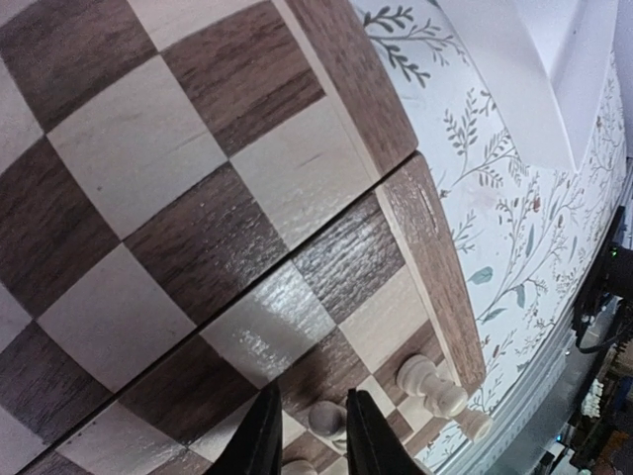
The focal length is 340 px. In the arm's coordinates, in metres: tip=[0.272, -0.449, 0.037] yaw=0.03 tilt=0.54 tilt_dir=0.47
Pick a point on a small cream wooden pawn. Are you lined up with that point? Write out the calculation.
Small cream wooden pawn: at (418, 380)
Going straight down, the gripper lands at: (304, 390)
Offset right in the picture ≈ 0.042 m
Offset up in the picture ≈ -0.008 m, ignoring height (the point only appears above the landing spot because of the viewpoint)
Picture right, in the arm's axes = (cos(yaw), sin(yaw)) = (cos(0.03), sin(0.03)) = (1.000, 0.030)
Picture up, in the arm's axes = (-sin(yaw), cos(yaw)) = (-0.030, 1.000)
Move = offset right * picture right + offset up * picture up = 0.042 * (1.000, 0.030) + (-0.008) * (-0.030, 1.000) = (0.042, -0.007) m
New position = tip + move = (0.272, -0.449) + (0.042, -0.007) = (0.314, -0.456) m
Distance to move = sqrt(0.042^2 + (-0.007)^2) = 0.043 m
Lined up (within 0.02 m)? 0.043 >= 0.02, so no
